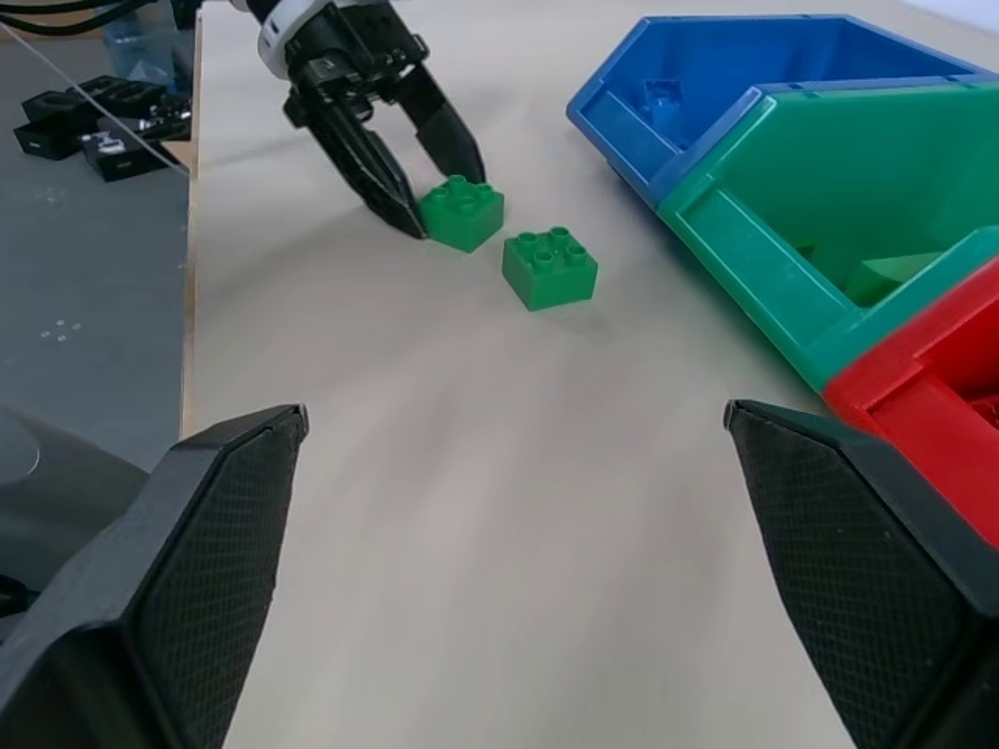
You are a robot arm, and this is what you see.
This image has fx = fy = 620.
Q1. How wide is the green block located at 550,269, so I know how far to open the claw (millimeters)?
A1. 40 mm

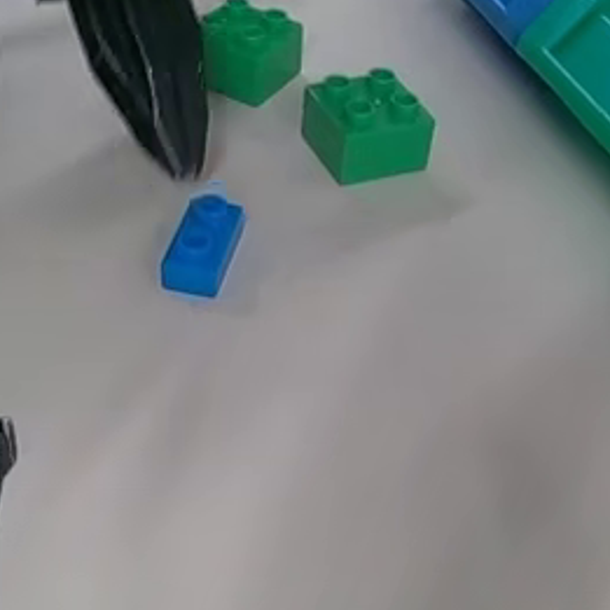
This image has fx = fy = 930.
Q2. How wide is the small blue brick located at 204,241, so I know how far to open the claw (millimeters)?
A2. 16 mm

